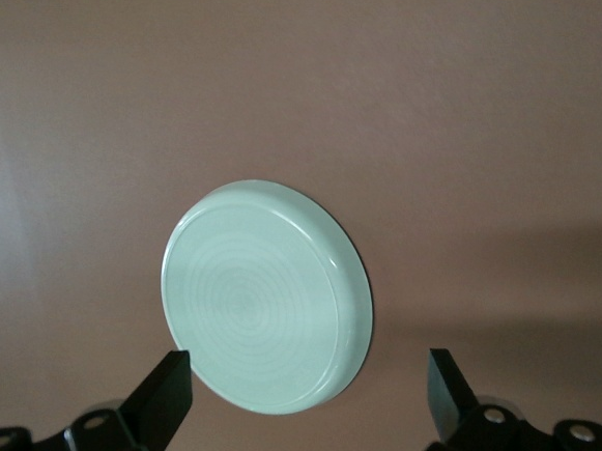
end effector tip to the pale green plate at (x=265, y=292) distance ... 12.4 cm
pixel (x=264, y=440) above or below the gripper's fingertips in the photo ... below
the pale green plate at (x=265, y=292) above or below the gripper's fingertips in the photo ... above
